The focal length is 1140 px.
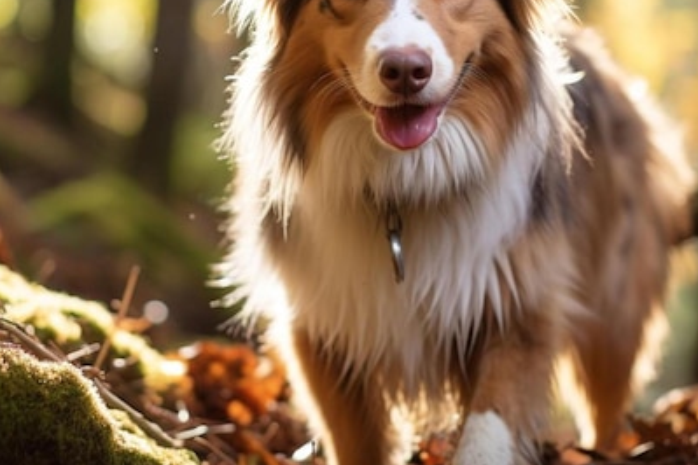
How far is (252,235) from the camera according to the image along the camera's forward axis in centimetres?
481

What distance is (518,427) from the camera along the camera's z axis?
411 cm

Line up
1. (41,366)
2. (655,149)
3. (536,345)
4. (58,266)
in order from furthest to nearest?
(58,266) > (655,149) > (536,345) > (41,366)

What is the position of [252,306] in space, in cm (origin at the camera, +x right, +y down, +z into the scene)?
(-41, 32, 488)

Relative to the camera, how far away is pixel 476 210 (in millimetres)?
4414

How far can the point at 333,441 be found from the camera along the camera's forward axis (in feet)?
14.8

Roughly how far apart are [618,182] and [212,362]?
221 centimetres

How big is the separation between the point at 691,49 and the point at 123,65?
66.7 feet

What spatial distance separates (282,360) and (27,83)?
11901mm

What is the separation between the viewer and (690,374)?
8.83 meters

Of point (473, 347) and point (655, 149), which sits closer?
point (473, 347)

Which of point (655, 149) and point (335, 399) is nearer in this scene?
point (335, 399)

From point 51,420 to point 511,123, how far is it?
87.4 inches

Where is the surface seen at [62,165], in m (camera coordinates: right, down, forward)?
(-3.25, -0.76, 12.94)

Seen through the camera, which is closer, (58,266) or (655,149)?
(655,149)

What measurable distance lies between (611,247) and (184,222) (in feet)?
29.0

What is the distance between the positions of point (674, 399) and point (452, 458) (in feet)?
6.00

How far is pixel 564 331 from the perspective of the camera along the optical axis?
15.1 feet

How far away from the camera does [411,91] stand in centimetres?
397

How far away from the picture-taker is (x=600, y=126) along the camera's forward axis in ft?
18.1

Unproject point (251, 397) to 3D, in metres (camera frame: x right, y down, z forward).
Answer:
(-0.44, 0.74, 5.12)

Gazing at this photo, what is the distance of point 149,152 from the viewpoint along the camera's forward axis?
1383 cm

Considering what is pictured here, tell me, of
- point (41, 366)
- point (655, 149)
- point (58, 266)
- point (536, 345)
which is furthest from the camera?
point (58, 266)
